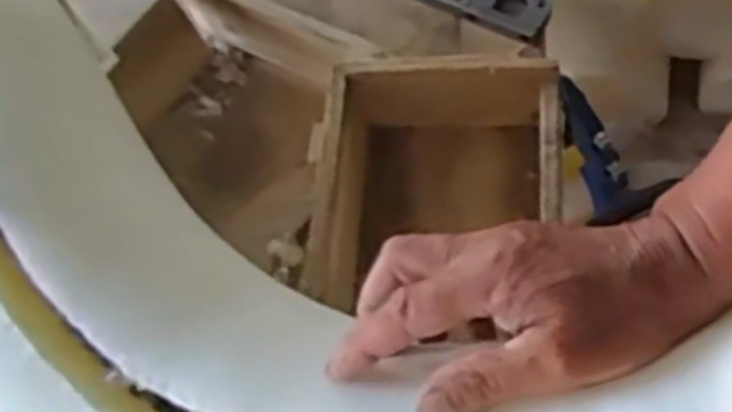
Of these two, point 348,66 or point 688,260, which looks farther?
point 348,66

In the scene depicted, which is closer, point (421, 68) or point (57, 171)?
point (57, 171)

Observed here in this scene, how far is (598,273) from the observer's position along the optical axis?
1.244 ft

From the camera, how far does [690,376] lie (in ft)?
1.207

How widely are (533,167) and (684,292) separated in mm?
285

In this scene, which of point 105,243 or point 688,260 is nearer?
point 688,260

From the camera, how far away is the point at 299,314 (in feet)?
1.565

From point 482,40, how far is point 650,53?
0.360 meters

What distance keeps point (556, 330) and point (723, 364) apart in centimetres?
6.7

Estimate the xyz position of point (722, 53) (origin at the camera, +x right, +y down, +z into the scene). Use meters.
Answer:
(0.367, -0.156, 0.938)

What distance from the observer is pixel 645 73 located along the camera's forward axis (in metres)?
1.004

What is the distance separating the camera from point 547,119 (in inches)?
24.06

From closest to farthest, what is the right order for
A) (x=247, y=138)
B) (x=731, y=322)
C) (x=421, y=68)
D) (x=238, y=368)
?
(x=731, y=322)
(x=238, y=368)
(x=421, y=68)
(x=247, y=138)

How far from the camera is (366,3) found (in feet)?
2.490

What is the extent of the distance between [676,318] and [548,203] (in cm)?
21.1

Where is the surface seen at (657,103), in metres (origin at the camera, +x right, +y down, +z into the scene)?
(0.319, -0.111, 1.011)

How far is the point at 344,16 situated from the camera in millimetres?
755

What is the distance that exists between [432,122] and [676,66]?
0.435 meters

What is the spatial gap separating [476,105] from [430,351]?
0.275 metres

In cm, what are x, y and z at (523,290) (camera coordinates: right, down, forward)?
(6.3, 3.4, 38.3)

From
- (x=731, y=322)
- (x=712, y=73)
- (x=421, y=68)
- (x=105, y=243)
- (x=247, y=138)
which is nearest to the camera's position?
(x=731, y=322)

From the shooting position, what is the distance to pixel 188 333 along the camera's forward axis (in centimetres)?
46.6

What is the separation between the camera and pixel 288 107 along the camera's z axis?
0.729m
